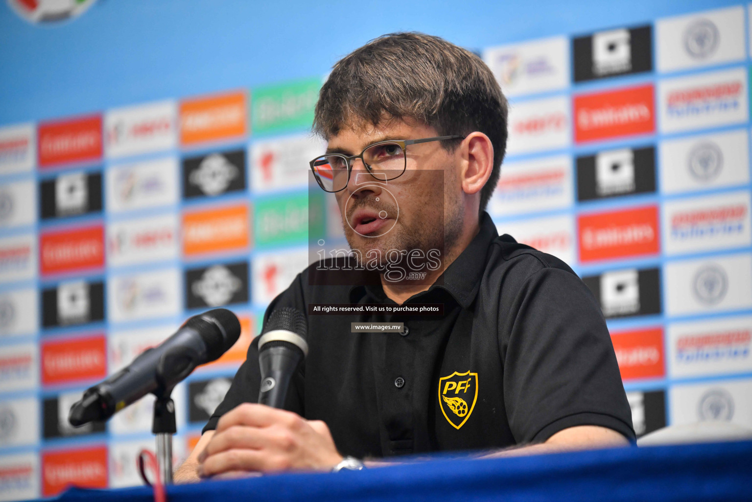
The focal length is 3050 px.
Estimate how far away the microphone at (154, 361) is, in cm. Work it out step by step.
Edge pixels: (76, 426), (236, 315)
Actual size parallel to the image plane ≈ 19.1 cm
Size in the image = sqrt((236 - 76)^2 + (426 - 315)^2) = 195 px
Depth = focal length * actual size / size in the image = 3050 * 19.1 / 195 = 298.7 cm
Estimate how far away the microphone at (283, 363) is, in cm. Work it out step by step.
Edge pixels: (282, 308), (282, 408)
Actual size parallel to the image plane ≈ 9.9 cm
Size in the image = 408 - 308 = 100 px
Depth = focal length * actual size / size in the image = 3050 * 9.9 / 100 = 301.9 cm
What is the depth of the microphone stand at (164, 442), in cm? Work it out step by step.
Edge pixels: (165, 390), (165, 484)
Actual size parallel to the image plane ≈ 9.3 cm
Size in the image = 484 - 390 = 94 px
Depth = focal length * actual size / size in the image = 3050 * 9.3 / 94 = 301.8 cm
